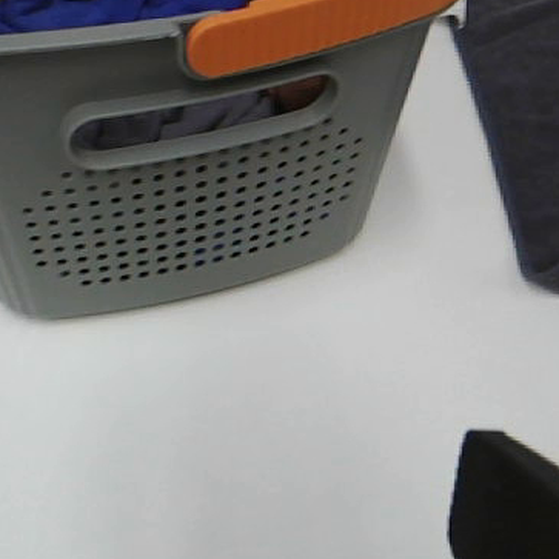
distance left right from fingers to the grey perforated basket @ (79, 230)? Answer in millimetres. 45 millimeters left
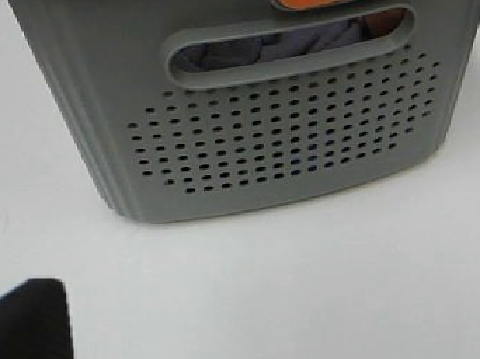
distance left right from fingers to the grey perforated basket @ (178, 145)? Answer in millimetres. 70 millimeters left
